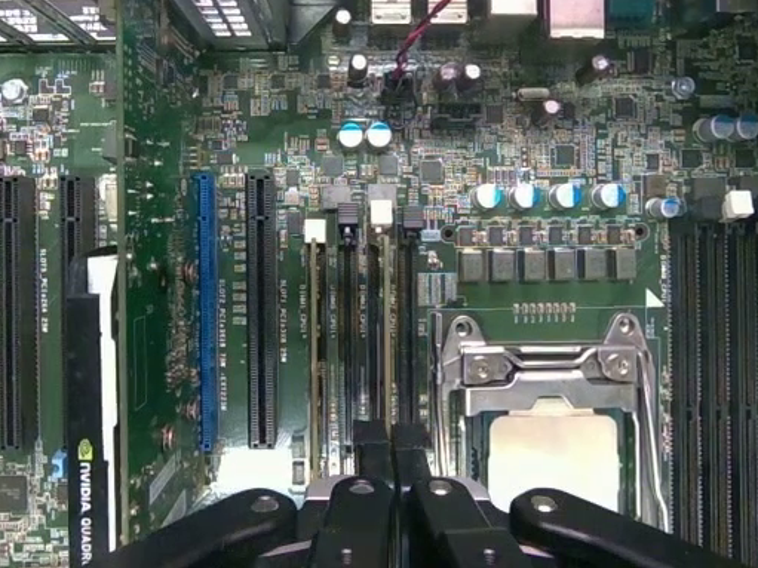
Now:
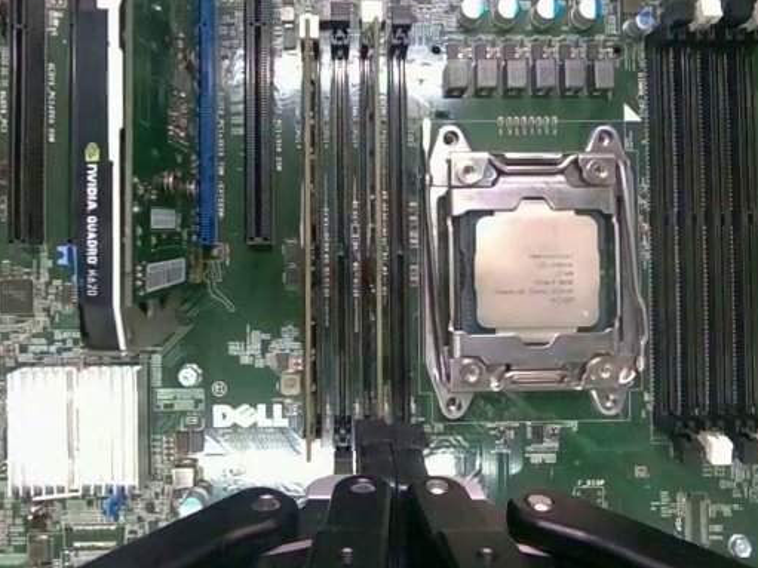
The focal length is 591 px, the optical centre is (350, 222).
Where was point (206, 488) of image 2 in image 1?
out of view
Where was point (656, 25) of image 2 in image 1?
[681, 213]
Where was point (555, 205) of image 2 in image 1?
[572, 404]
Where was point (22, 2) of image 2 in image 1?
[11, 195]
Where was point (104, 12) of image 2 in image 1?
[95, 299]
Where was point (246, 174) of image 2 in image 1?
[249, 369]
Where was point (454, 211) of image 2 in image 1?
[467, 411]
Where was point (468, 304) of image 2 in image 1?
hidden
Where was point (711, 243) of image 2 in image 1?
[735, 437]
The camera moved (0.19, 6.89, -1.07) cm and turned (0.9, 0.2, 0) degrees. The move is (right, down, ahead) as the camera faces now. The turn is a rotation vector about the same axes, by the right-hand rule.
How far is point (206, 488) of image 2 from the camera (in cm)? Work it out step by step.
In image 1: out of view, so can't triangulate
Depth ≈ 20.5 cm
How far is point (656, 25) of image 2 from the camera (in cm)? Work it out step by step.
In image 1: (681, 213)
Lens distortion: small
With the camera's turn undone = (681, 213) rotated by (-0.9, -0.2, 0) degrees = (678, 222)
Disparity in y = 222 - 25 = 197 px
Pixels from centre = 222 - 222 = 0 px
Depth = (focal length · move down - pixels from centre · move ahead) / disparity = (591 · 6.89 - 0 · (-1.07)) / 197 = (4071.99 - 0) / 197 = 4071.99 / 197 = 20.7 cm
